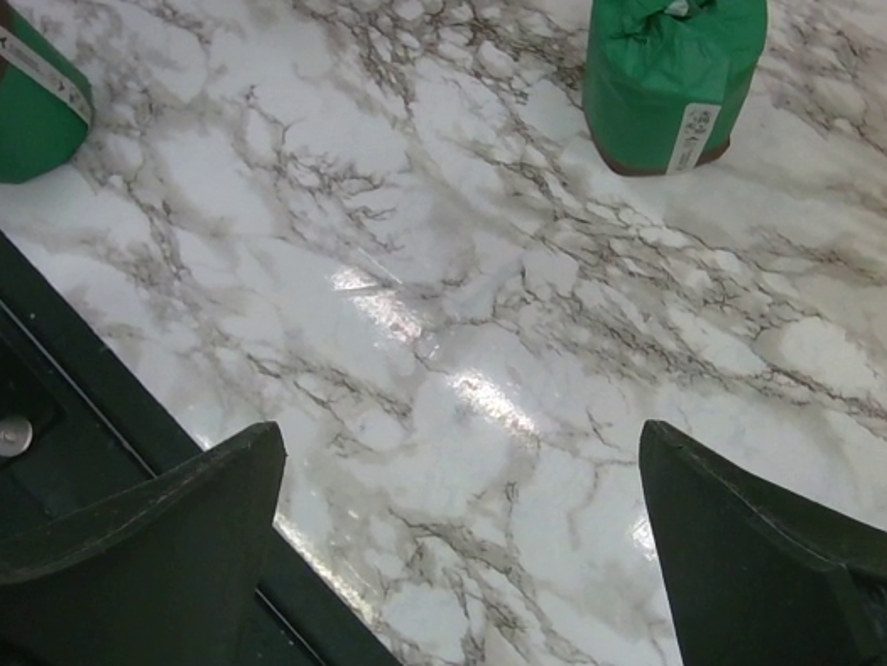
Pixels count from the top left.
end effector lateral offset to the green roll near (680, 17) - 123 millimetres right
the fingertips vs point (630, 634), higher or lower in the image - higher
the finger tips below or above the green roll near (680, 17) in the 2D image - below
